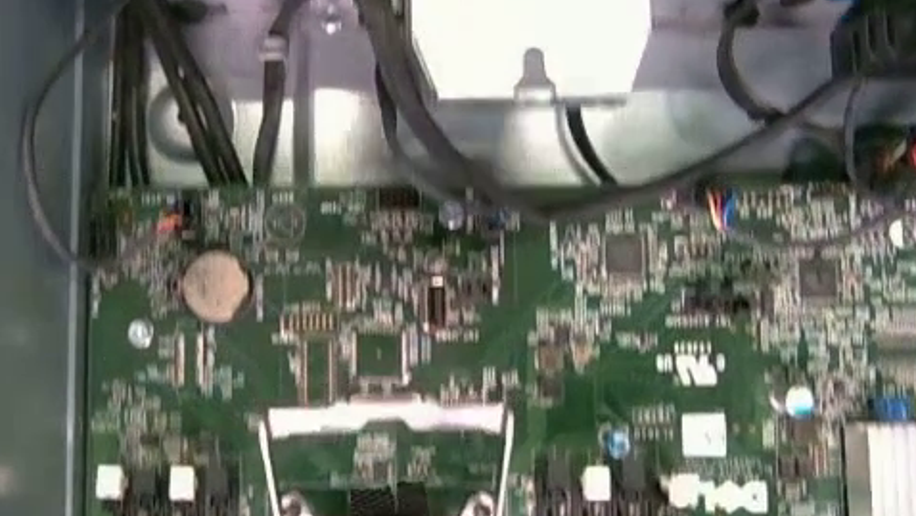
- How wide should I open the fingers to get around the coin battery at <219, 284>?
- Probably around 2.1 centimeters.
